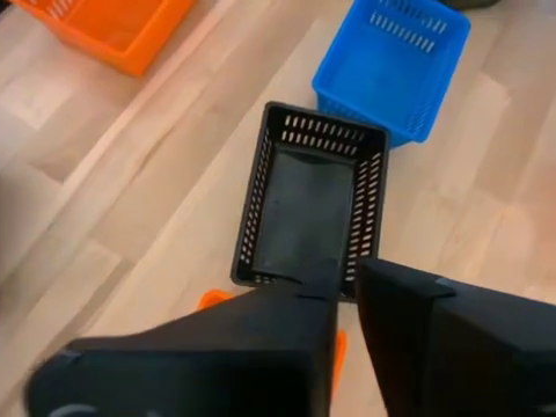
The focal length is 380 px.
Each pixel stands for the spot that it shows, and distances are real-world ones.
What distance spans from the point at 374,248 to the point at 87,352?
291 millimetres

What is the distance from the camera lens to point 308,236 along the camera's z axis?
35.0 centimetres

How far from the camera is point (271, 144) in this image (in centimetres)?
35.6

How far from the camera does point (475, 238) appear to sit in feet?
1.212

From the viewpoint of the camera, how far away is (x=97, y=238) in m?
0.332

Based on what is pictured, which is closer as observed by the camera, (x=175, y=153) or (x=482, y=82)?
(x=175, y=153)

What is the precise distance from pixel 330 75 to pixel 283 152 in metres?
0.093

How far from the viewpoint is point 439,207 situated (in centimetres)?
37.2

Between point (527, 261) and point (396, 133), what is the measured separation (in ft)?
0.659

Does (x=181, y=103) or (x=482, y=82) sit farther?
(x=482, y=82)

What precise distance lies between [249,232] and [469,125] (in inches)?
10.56

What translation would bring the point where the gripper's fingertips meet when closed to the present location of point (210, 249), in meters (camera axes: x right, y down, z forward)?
(-0.079, 0.017, 0.232)

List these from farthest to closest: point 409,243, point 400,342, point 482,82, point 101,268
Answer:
1. point 482,82
2. point 409,243
3. point 101,268
4. point 400,342

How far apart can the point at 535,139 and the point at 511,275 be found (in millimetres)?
161

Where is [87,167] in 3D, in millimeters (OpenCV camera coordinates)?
(-167, -36, 343)

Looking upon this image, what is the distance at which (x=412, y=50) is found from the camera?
16.03 inches

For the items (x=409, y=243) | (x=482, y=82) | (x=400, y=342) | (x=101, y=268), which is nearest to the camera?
(x=400, y=342)

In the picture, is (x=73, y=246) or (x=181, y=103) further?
(x=181, y=103)

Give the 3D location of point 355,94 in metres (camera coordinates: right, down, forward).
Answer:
(0.081, -0.119, 0.386)

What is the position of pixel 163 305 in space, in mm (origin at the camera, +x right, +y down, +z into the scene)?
(-96, 82, 326)

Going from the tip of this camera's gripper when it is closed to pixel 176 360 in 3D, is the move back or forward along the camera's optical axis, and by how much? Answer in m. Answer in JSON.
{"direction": "back", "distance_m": 0.072}

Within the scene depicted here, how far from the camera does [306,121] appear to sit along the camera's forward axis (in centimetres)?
33.3

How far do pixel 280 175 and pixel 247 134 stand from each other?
0.052 m

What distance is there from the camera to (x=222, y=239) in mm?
343

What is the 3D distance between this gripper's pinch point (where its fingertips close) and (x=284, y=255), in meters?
0.237

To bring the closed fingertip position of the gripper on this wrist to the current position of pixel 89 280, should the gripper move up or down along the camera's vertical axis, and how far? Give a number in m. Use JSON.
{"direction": "down", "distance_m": 0.040}

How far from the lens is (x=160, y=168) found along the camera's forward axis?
1.148ft
